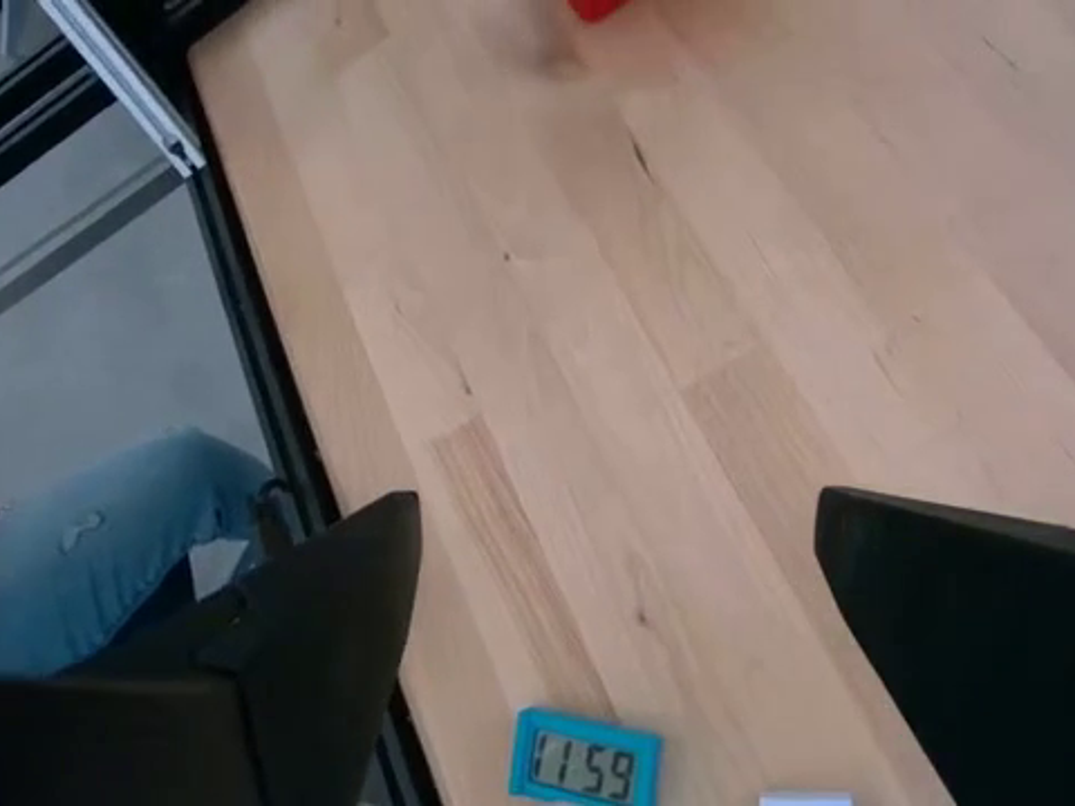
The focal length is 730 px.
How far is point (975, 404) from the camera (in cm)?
30.6
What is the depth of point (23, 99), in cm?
54.8
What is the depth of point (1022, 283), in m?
0.31
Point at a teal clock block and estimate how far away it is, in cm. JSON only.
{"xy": [590, 760], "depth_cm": 31.0}
